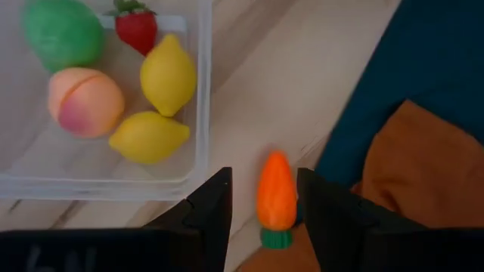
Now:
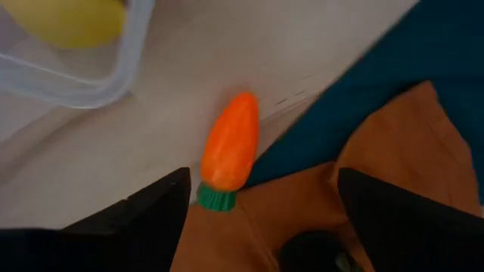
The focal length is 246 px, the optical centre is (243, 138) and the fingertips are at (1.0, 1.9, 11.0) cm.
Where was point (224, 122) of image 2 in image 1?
[267, 178]
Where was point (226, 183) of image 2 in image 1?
[281, 224]
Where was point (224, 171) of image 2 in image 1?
[277, 215]
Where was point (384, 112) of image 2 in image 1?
[384, 131]
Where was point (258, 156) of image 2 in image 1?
[298, 196]
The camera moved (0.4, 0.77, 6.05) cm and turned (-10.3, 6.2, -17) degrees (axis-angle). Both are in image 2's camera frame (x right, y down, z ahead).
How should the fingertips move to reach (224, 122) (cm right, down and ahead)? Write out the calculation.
In image 1: (267, 178)
Lens distortion: small
With the camera's turn undone = (267, 178) rotated by (10.3, -6.2, 17) degrees = (234, 135)
Parallax in y = 135 - 122 = 13 px
Pixels from centre = 135 - 138 = -3 px
Depth = (focal length · move down - pixels from centre · move ahead) / parallax = (246 · 0.77 - (-3) · 6.05) / 13 = (189.42 - (-18.15)) / 13 = 207.57 / 13 = 16.0 cm
Right of the camera = (x - centre x) · depth / focal length = (224 - 243) · 16.0 / 246 = -1.2 cm
Down from the camera = (y - centre y) · depth / focal length = (122 - 138) · 16.0 / 246 = -1.0 cm
From the fingertips = (right, down, depth) - fingertips = (-1.2, -1.0, 16.0) - (1.0, 1.9, 11.0) = (-2.2, -2.9, 5.0) cm
Between the fingers? no
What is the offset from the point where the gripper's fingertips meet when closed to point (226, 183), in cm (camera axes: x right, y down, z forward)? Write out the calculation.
In image 1: (281, 224)
Lens distortion: small
With the camera's turn undone = (281, 224) rotated by (10.3, -6.2, 17) degrees = (234, 180)
Parallax in x = 234 - 226 = 8 px, too small to triangulate
Depth by eye ≈ 17.5 cm
Right of the camera = (x - centre x) · depth / focal length = (226 - 243) · 17.5 / 246 = -1.2 cm
Down from the camera = (y - centre y) · depth / focal length = (183 - 138) · 17.5 / 246 = 3.2 cm
From the fingertips = (right, down, depth) - fingertips = (-1.2, 3.2, 17.5) - (1.0, 1.9, 11.0) = (-2.2, 1.3, 6.5) cm
Between the fingers? no
